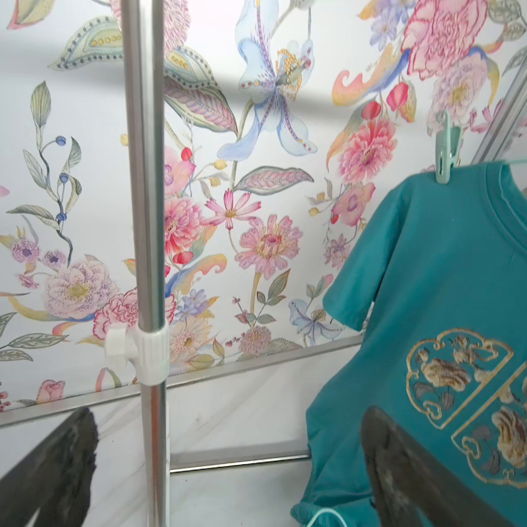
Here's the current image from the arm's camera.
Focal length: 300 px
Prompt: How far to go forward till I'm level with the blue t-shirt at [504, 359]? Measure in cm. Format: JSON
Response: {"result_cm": 15.8}

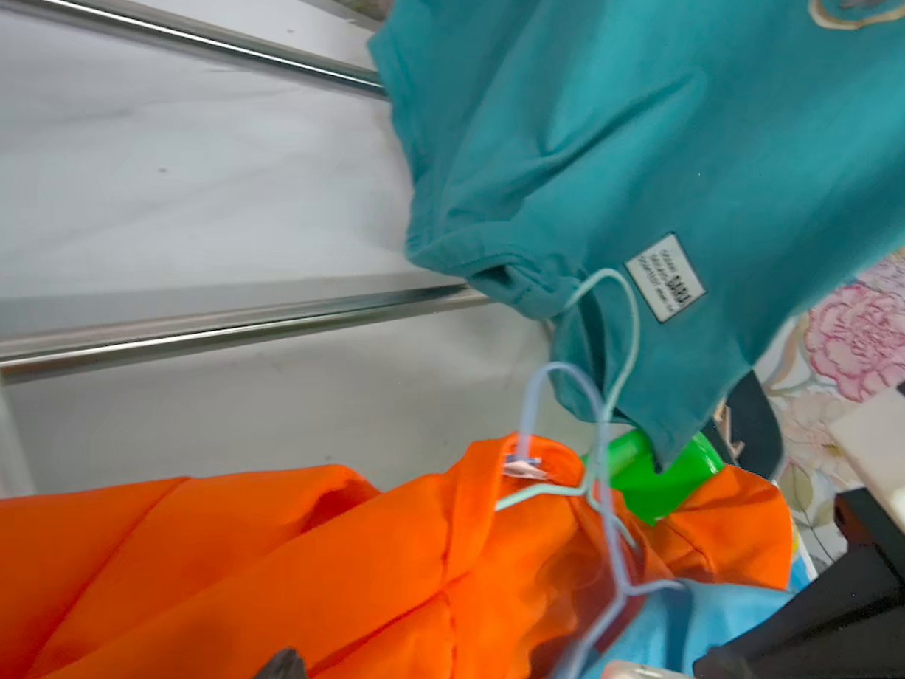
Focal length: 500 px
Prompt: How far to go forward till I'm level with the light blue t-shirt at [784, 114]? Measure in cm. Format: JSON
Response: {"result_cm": 24.5}

